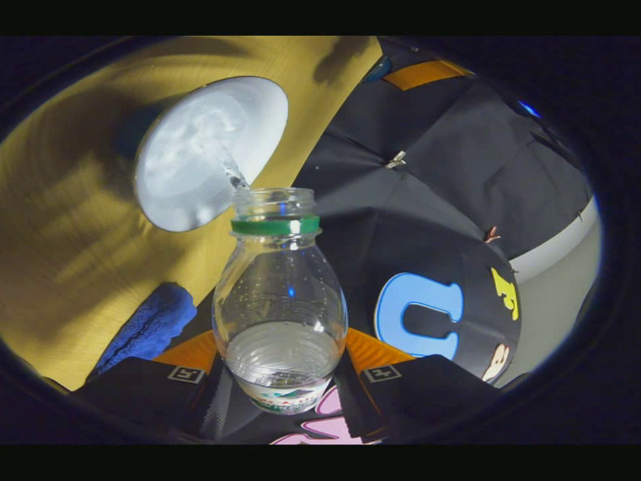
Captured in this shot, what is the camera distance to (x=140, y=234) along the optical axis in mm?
107

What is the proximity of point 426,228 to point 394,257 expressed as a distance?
17.2cm

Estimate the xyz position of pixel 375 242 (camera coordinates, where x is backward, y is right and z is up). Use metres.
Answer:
(-0.597, 0.168, -0.005)

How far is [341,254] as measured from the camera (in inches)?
23.35

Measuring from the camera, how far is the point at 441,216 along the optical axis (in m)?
0.600

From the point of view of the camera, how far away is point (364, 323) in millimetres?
416

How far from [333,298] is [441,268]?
0.606m

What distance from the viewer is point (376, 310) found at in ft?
1.440

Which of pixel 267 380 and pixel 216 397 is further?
pixel 267 380

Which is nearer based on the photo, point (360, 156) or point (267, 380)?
point (267, 380)

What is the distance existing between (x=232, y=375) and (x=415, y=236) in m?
0.629

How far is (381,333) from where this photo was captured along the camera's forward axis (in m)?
0.400

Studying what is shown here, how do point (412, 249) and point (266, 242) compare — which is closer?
point (266, 242)

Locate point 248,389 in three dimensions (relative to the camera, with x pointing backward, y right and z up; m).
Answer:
(-0.082, -0.038, -0.101)

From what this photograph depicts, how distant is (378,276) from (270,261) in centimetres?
50.5

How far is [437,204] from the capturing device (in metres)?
0.614

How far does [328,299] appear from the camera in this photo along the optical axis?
0.291ft
